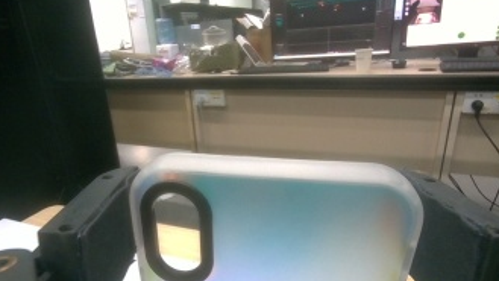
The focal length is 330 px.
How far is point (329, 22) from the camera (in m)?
1.716
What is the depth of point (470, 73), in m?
1.189
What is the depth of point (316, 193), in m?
0.074
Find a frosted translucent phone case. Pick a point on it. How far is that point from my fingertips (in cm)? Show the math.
Where the fingertips would meet: pixel (258, 188), depth ≈ 11.2 cm
Frosted translucent phone case: pixel (311, 224), depth ≈ 7.7 cm
Forward = object depth − fingertip depth = 7.7 − 11.2 = -3.5 cm
Right of the fingertips ≈ 1.0 cm
Down from the fingertips ≈ 0.6 cm
Total distance = √(forward² + right² + down²) = √((-3.5)² + 1.0² + 0.6²) = 3.7 cm
